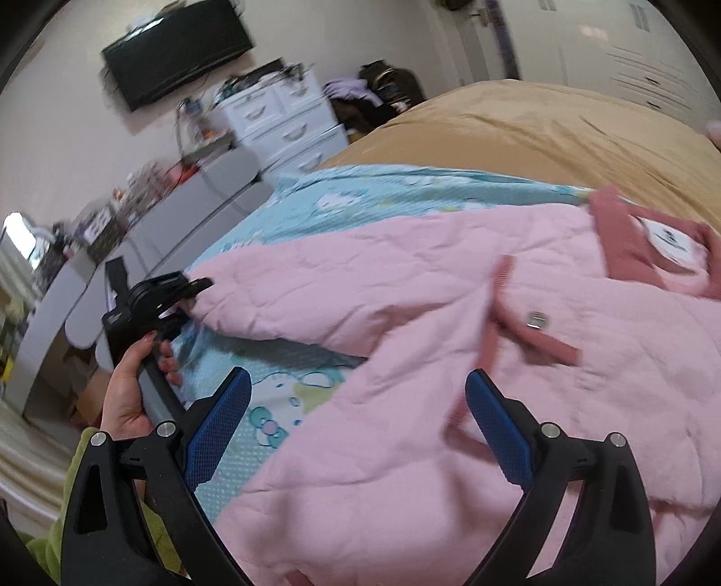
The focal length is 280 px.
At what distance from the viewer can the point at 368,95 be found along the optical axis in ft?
4.29

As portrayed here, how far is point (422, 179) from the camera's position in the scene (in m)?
0.42

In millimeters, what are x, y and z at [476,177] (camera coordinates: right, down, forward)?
(184, -184, 375)

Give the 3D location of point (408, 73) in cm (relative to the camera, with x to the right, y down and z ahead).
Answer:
(36.9, -166.5, 154.5)

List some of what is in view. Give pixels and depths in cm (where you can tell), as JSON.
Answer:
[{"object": "tan blanket", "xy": [518, 131], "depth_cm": 46.9}, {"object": "blue cartoon-print sheet", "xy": [361, 189], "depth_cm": 46.0}, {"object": "green sleeve", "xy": [54, 541]}, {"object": "grey low cabinet", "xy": [180, 212], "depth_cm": 93.5}, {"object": "wall TV", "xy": [180, 50]}, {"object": "label", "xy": [671, 242]}]

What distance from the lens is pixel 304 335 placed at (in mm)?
234

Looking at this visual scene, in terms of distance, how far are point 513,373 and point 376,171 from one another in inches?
17.44

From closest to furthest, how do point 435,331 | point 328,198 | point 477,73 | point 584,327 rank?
1. point 584,327
2. point 435,331
3. point 328,198
4. point 477,73

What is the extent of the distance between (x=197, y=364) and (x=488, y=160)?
22.38 inches

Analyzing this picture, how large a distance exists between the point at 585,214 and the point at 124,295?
0.50 m

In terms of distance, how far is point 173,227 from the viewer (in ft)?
3.05

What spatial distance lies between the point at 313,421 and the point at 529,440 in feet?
0.55

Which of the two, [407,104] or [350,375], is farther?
[407,104]

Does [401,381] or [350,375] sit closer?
[401,381]

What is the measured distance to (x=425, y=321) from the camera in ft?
0.71

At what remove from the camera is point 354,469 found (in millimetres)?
161

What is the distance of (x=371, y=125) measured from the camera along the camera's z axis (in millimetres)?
1326

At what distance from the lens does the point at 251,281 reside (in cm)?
32.8
